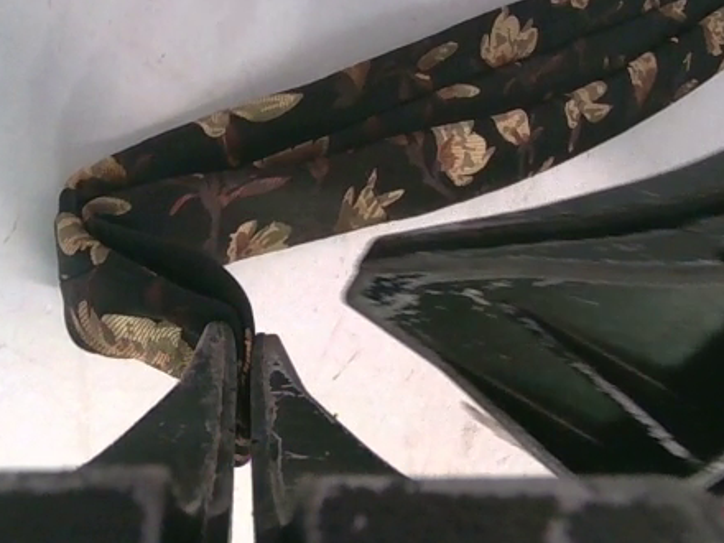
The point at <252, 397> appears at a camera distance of 11 cm.
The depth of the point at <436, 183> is 25 cm.
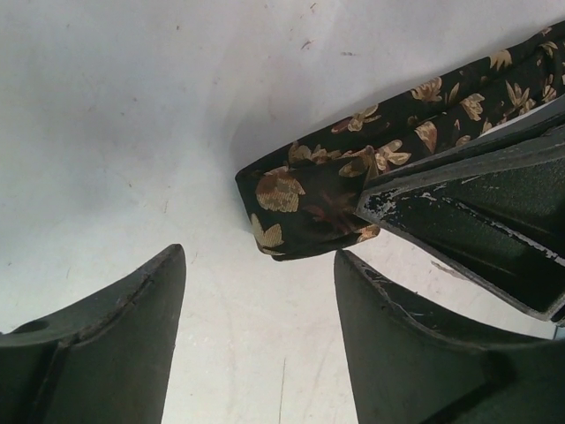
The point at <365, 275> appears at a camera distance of 11 cm.
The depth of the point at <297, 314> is 24 cm.
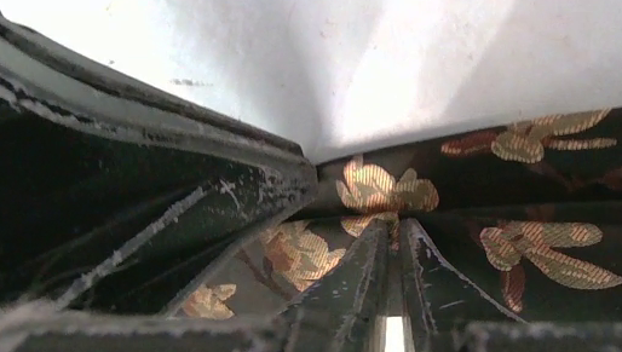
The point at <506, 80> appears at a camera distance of 12 cm.
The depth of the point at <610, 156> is 11 cm.
